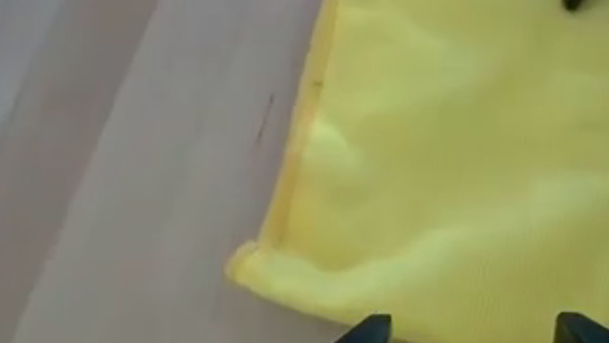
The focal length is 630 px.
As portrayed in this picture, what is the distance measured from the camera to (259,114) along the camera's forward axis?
12.16 inches

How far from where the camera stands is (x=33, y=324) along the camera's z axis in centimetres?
29.4

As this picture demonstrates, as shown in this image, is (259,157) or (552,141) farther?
(259,157)

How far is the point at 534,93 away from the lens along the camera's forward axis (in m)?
0.284

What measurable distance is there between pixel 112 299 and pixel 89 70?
117 millimetres

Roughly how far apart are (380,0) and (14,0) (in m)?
0.189

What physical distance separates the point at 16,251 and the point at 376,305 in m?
0.169

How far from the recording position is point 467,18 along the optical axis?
305 mm

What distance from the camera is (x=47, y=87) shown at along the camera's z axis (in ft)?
1.104

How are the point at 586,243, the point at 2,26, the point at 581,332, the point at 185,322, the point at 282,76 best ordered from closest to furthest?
the point at 581,332 → the point at 586,243 → the point at 185,322 → the point at 282,76 → the point at 2,26

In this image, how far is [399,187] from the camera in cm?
28.1

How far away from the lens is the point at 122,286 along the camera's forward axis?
0.292 meters

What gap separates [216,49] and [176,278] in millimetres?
115

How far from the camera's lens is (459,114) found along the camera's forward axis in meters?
0.289

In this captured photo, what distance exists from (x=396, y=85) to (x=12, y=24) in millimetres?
199

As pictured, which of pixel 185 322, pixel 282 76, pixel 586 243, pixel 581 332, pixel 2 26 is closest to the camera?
pixel 581 332

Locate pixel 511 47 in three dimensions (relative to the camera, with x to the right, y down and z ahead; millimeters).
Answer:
(99, -60, 294)

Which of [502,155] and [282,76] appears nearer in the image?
[502,155]

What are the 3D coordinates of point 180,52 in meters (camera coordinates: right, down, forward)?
(-0.059, -0.057, 0.329)

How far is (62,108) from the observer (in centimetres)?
33.1

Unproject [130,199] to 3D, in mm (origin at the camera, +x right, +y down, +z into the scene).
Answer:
(-79, 14, 306)

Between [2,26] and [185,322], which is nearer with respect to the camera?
[185,322]

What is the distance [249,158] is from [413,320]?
0.355 feet
